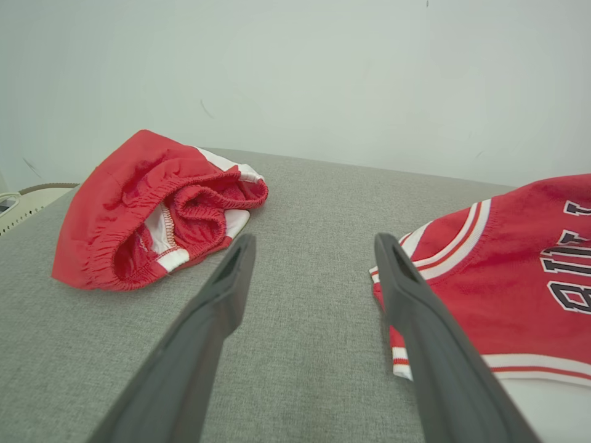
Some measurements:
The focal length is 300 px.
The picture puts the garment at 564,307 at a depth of 20 cm.
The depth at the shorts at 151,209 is 21 cm.
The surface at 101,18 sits 51 cm from the camera.
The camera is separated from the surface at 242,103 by 56 cm.
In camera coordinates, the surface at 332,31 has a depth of 49 cm.
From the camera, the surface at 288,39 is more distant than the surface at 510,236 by 29 cm.
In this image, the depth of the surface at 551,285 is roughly 21 cm.
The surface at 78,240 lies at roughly 20 cm from the camera.
